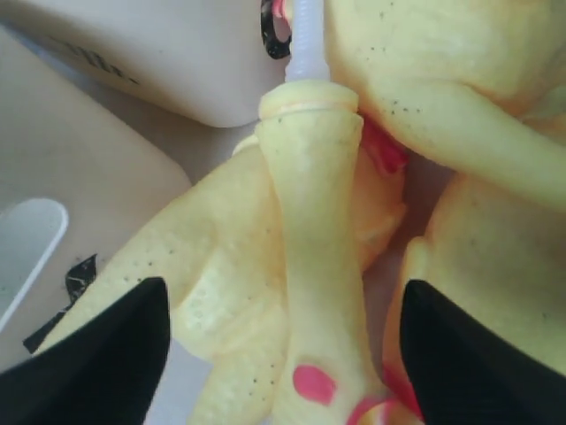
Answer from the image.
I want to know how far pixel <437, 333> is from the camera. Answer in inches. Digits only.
3.7

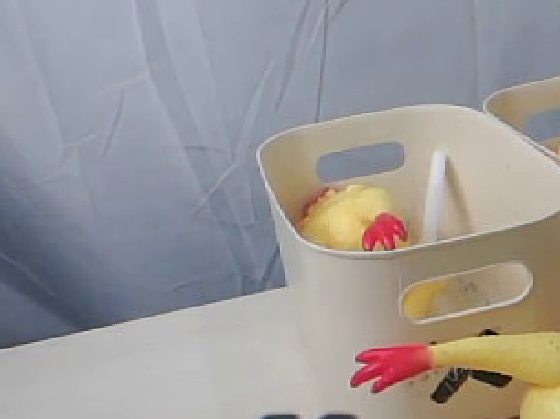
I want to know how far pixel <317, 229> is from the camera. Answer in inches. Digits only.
25.5

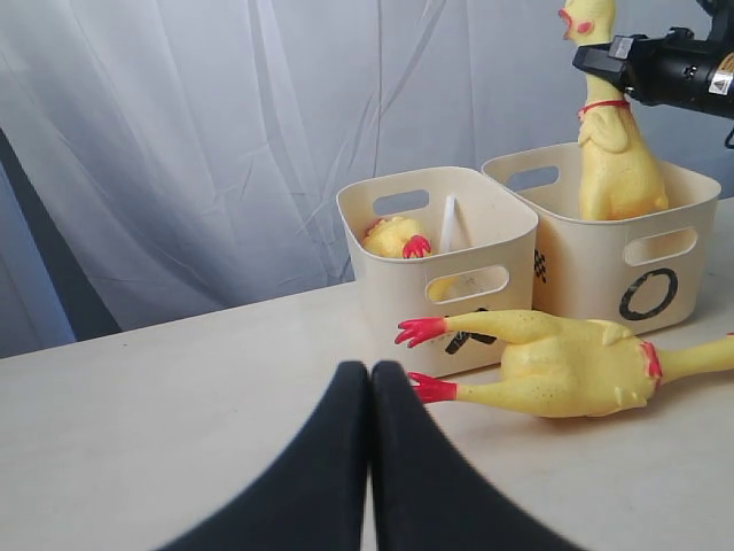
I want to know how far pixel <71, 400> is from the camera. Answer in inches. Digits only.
24.4

